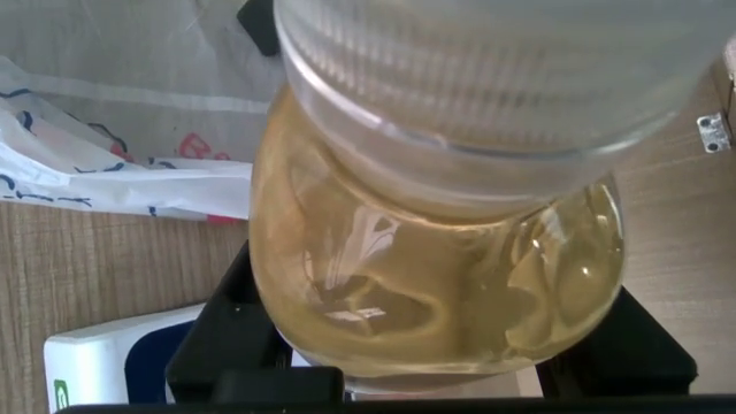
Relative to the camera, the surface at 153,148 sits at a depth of 22.3 cm.
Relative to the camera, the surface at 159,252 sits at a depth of 19.9 cm.
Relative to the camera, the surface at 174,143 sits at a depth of 23.1 cm.
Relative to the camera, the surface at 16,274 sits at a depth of 15.9 cm.
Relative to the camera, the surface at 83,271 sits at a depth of 17.5 cm.
